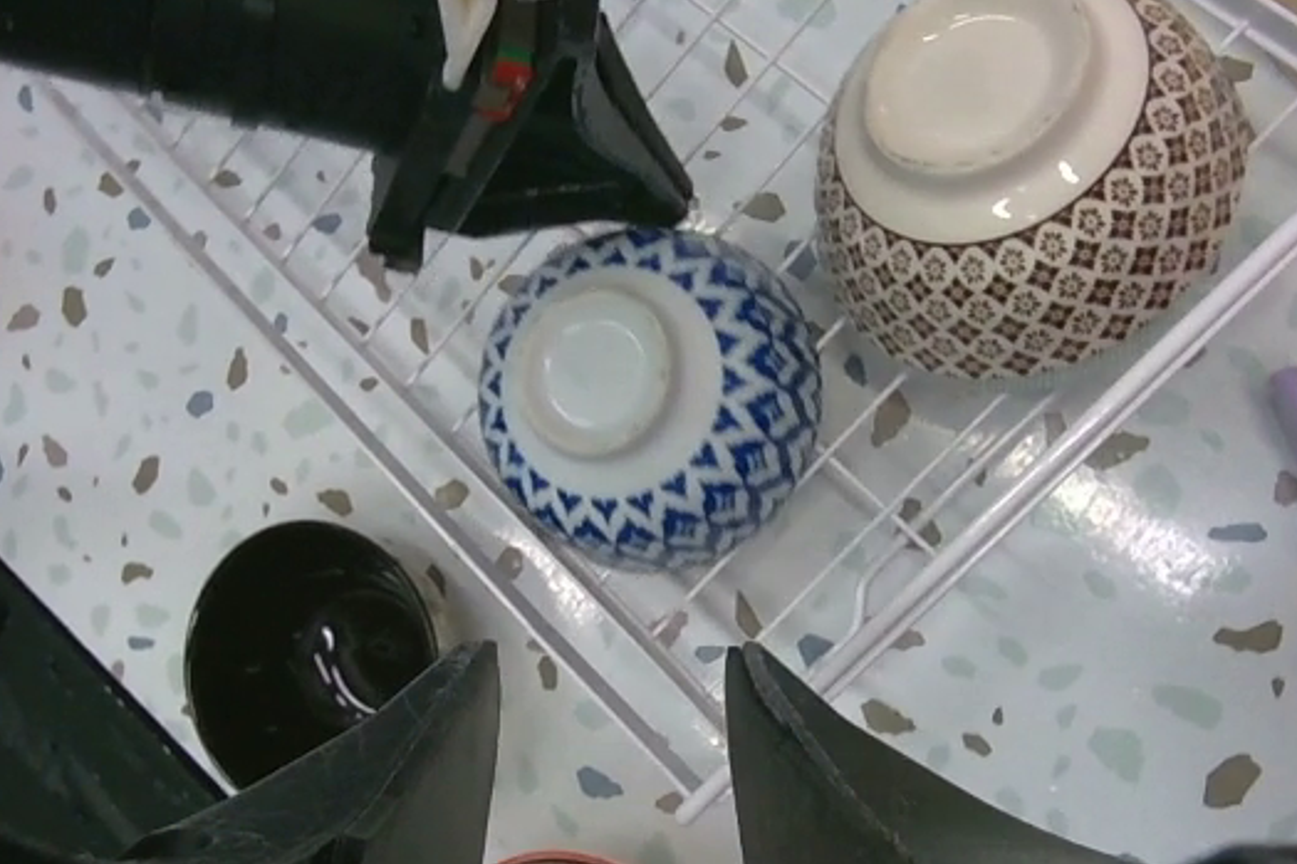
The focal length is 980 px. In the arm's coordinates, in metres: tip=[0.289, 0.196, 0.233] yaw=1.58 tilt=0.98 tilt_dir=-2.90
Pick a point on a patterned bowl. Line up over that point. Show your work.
Patterned bowl: pixel (1038, 132)
Going straight down, the gripper lands at: (812, 626)
Gap right in the picture ≈ 0.071 m
Gap up in the picture ≈ 0.116 m
Picture right, in the arm's axes = (cos(yaw), sin(yaw)) = (cos(1.58), sin(1.58)) = (-0.009, 1.000)
Picture up, in the arm's axes = (-sin(yaw), cos(yaw)) = (-1.000, -0.009)
Move = gap right × picture right + gap up × picture up = 0.071 × (-0.009, 1.000) + 0.116 × (-1.000, -0.009) = (-0.117, 0.070) m
Goal = tip + move = (0.289, 0.196) + (-0.117, 0.070) = (0.172, 0.266) m
Length of the move = √((-0.117)² + 0.070²) = 0.136 m
Lined up to begin with (within 0.02 m)? 0.136 ≥ 0.02, so no
